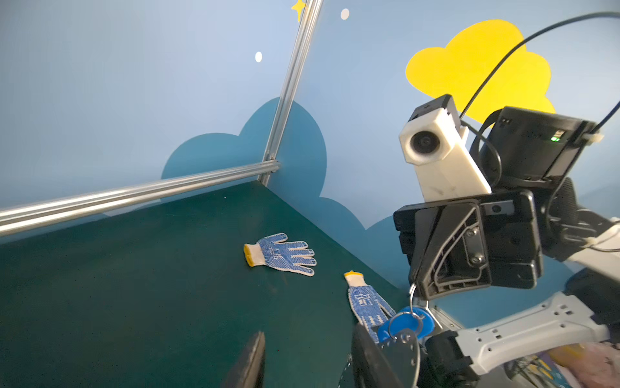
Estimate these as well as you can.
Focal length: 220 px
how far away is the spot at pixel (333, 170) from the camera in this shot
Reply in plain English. The photo places the spot at pixel (333, 170) at a depth of 30.8 inches.
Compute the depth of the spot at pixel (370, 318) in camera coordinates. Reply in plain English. The spot at pixel (370, 318) is at a depth of 23.1 inches.
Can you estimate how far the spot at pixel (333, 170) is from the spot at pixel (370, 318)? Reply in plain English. A string stretched from the spot at pixel (370, 318) to the spot at pixel (333, 170) would measure 18.0 inches.
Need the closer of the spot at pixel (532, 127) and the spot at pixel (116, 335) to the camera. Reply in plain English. The spot at pixel (532, 127) and the spot at pixel (116, 335) differ in depth, and the closer of them is the spot at pixel (532, 127).
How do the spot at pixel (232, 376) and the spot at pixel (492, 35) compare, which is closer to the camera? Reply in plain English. Between the spot at pixel (232, 376) and the spot at pixel (492, 35), the lens is nearest to the spot at pixel (232, 376).
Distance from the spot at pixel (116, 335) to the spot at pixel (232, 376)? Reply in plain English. The distance separating the spot at pixel (232, 376) and the spot at pixel (116, 335) is roughly 16.9 inches.
